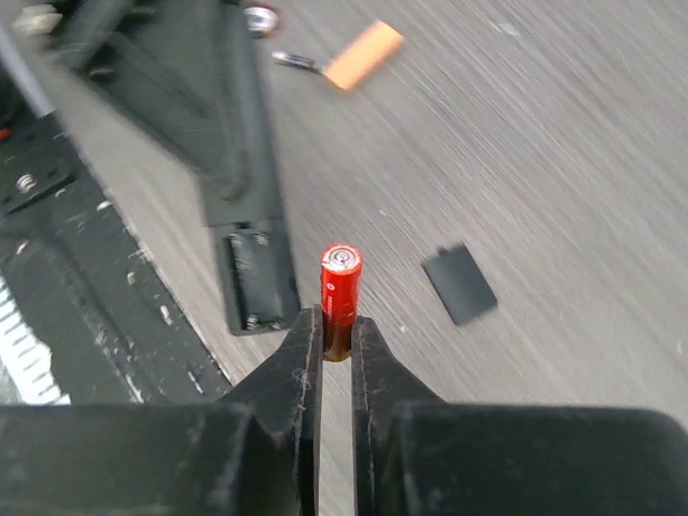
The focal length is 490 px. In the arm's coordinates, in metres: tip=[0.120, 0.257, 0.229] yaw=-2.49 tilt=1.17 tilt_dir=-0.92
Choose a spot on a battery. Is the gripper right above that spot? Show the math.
Battery: at (340, 275)
Going straight down, the gripper lands at: (338, 325)
Error right in the picture: about 0.001 m
Error up in the picture: about 0.007 m
Picture right, in the arm's axes = (cos(yaw), sin(yaw)) = (cos(-2.49), sin(-2.49)) = (-0.795, -0.606)
Picture up, in the arm's axes = (-sin(yaw), cos(yaw)) = (0.606, -0.795)
Move = error right * picture right + error up * picture up = 0.001 * (-0.795, -0.606) + 0.007 * (0.606, -0.795) = (0.003, -0.006) m
Goal = tip + move = (0.120, 0.257) + (0.003, -0.006) = (0.123, 0.251) m
Length of the move = sqrt(0.003^2 + (-0.006)^2) = 0.007 m
Lined up (within 0.02 m)? 0.007 < 0.02, so yes
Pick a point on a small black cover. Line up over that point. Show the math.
Small black cover: at (452, 272)
Going straight down, the gripper lands at: (338, 325)
Error right in the picture: about 0.080 m
Error up in the picture: about 0.080 m
Picture right, in the arm's axes = (cos(yaw), sin(yaw)) = (cos(-2.49), sin(-2.49)) = (-0.795, -0.606)
Picture up, in the arm's axes = (-sin(yaw), cos(yaw)) = (0.606, -0.795)
Move = error right * picture right + error up * picture up = 0.080 * (-0.795, -0.606) + 0.080 * (0.606, -0.795) = (-0.015, -0.112) m
Goal = tip + move = (0.120, 0.257) + (-0.015, -0.112) = (0.105, 0.145) m
Length of the move = sqrt((-0.015)^2 + (-0.112)^2) = 0.113 m
Already lined up (within 0.02 m)? 0.113 >= 0.02, so no
